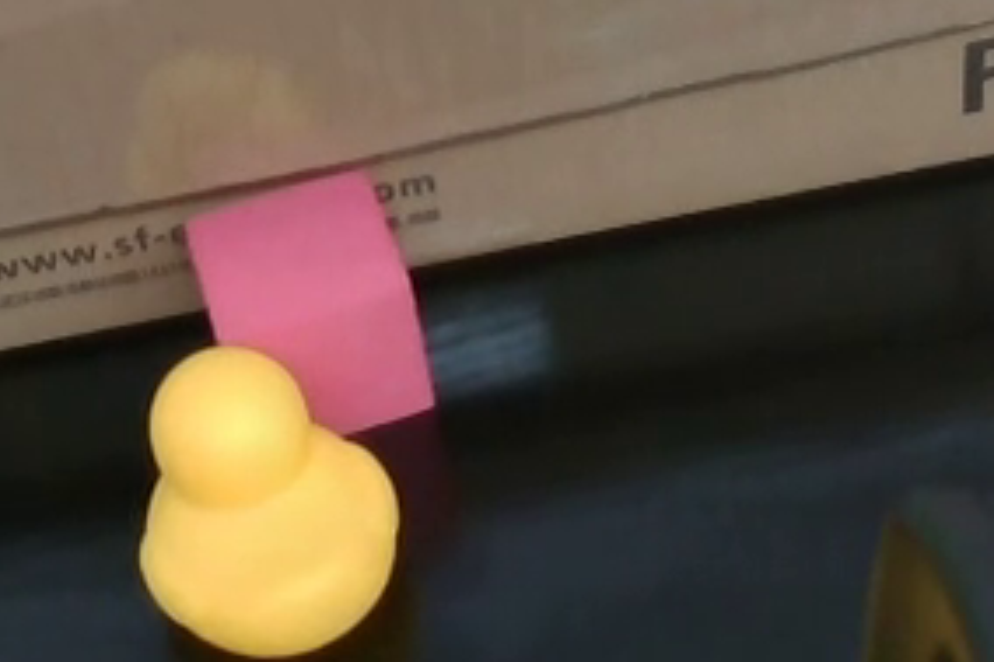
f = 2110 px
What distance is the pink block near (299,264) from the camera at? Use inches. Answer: 15.7 in
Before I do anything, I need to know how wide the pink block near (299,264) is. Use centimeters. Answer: 3.6 cm
